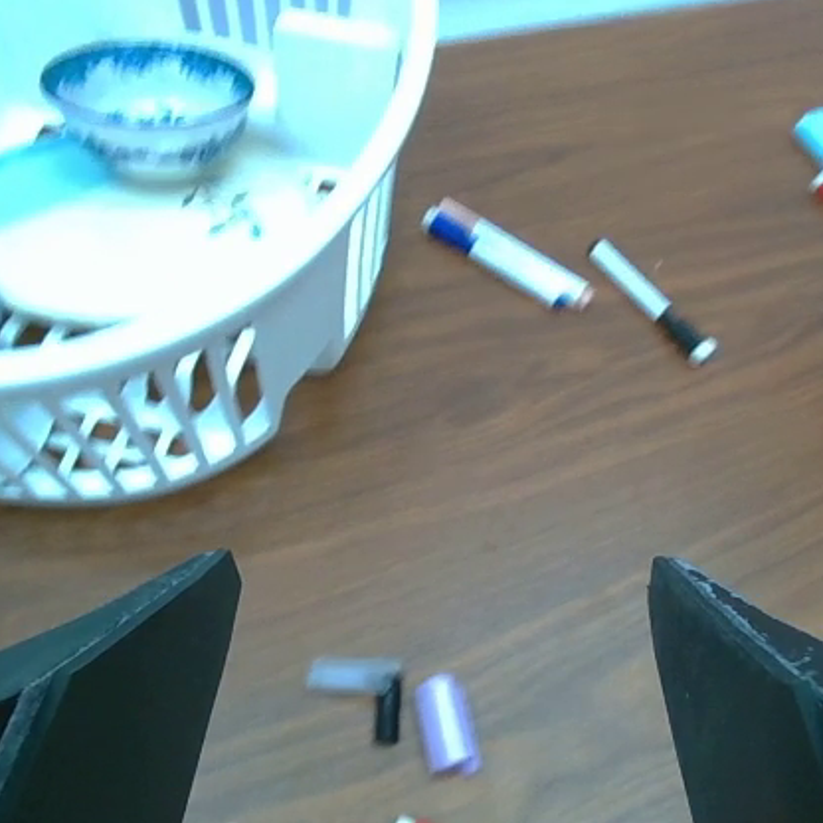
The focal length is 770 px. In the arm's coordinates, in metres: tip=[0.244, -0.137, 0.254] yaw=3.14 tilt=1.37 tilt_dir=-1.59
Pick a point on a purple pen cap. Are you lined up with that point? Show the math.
Purple pen cap: at (446, 731)
Spot straight below the gripper: (426, 757)
Gap right in the image: about 0.009 m
Gap up in the image: about 0.010 m
Image right, in the arm's axes = (cos(yaw), sin(yaw)) = (cos(3.14), sin(3.14)) = (-1.000, 0.002)
Image up, in the arm's axes = (-sin(yaw), cos(yaw)) = (-0.002, -1.000)
Move = gap right * image right + gap up * image up = 0.009 * (-1.000, 0.002) + 0.010 * (-0.002, -1.000) = (-0.009, -0.010) m
Goal = tip + move = (0.244, -0.137) + (-0.009, -0.010) = (0.235, -0.147) m
Length of the move = sqrt((-0.009)^2 + (-0.010)^2) = 0.013 m
Lined up (within 0.02 m)? 0.013 < 0.02, so yes
